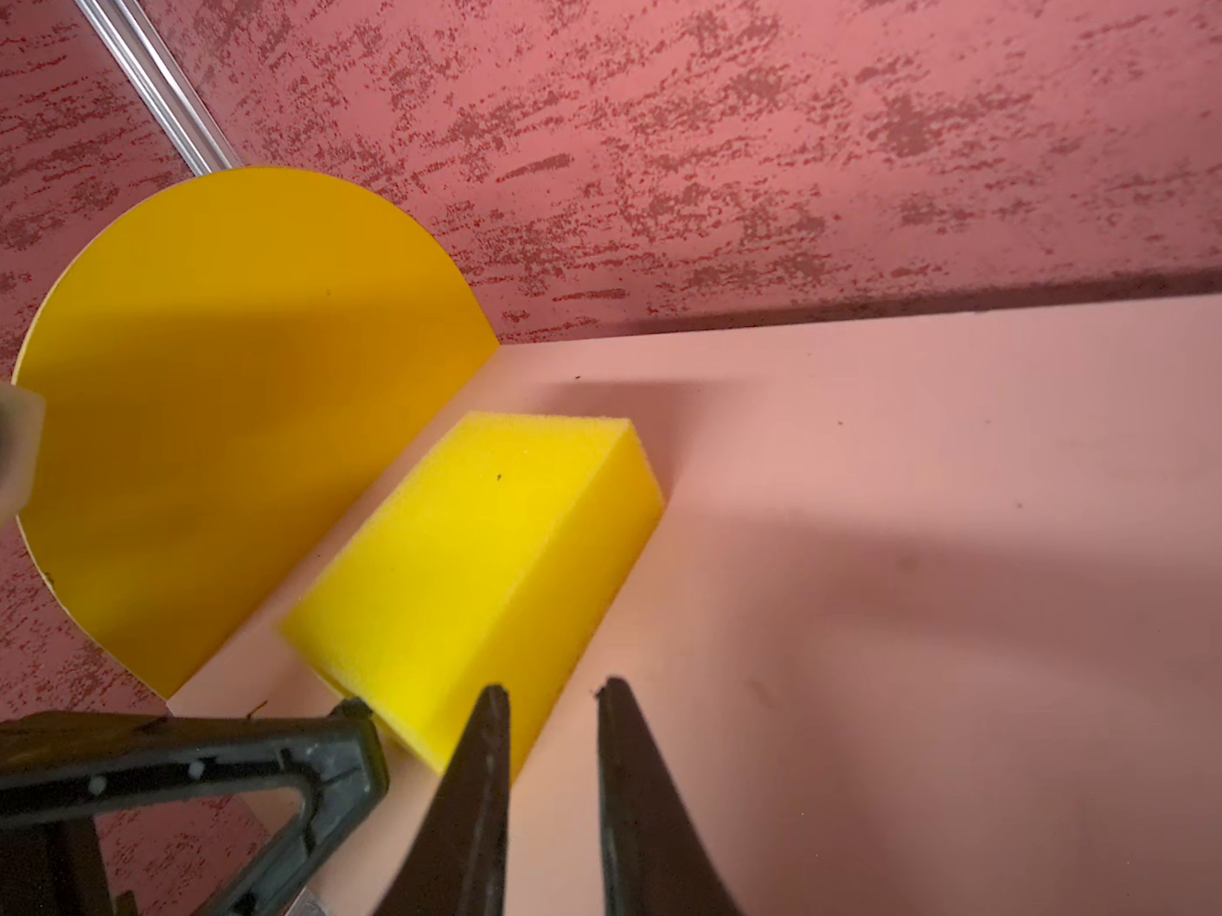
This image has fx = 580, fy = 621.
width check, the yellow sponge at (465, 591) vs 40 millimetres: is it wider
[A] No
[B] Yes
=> [B]
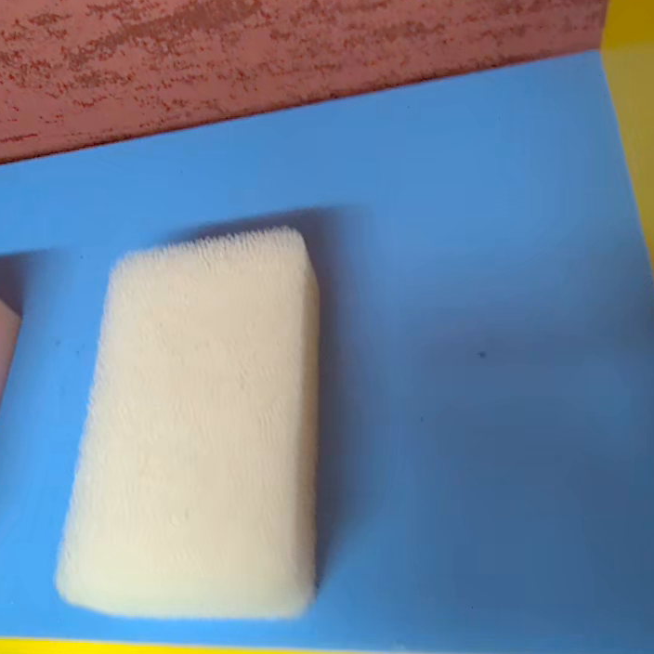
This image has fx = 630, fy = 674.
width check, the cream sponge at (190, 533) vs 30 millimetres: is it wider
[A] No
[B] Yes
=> [B]
